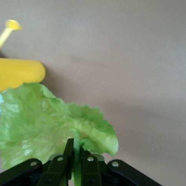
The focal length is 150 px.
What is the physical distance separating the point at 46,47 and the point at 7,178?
0.252 metres

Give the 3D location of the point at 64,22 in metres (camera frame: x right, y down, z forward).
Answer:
(-0.055, -0.134, 0.283)

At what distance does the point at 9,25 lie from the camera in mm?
152

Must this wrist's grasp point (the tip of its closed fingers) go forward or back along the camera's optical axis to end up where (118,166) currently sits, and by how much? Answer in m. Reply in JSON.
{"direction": "back", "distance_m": 0.057}

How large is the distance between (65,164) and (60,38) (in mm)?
243

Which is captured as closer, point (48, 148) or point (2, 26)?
point (48, 148)

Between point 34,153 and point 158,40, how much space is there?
26.3 cm

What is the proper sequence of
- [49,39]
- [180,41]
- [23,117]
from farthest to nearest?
1. [49,39]
2. [180,41]
3. [23,117]

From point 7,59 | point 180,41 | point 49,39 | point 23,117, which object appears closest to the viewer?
point 23,117

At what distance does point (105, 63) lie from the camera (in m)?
0.286

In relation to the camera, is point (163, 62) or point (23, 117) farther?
point (163, 62)

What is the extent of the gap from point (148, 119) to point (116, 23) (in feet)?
0.623

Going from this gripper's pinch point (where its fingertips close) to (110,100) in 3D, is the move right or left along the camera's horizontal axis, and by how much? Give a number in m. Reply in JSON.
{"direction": "right", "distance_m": 0.049}

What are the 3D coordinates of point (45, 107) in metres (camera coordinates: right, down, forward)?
(-0.051, 0.015, 0.160)

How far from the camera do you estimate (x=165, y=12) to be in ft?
0.850

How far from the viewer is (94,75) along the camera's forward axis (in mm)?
292

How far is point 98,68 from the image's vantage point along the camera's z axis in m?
0.289

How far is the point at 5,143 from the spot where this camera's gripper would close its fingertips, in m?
0.086

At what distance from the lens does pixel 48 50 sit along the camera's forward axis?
0.971 ft

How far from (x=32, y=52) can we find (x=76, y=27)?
0.337ft

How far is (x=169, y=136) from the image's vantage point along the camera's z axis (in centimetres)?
29.6

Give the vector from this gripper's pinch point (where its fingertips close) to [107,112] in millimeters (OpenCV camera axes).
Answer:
(44, -22, 138)

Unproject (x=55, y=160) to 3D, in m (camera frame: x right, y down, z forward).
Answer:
(-0.029, 0.054, 0.117)

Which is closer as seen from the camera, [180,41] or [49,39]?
[180,41]

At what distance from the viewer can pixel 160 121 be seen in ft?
0.961

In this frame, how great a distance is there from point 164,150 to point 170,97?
0.109 m

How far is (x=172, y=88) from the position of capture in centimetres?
27.9
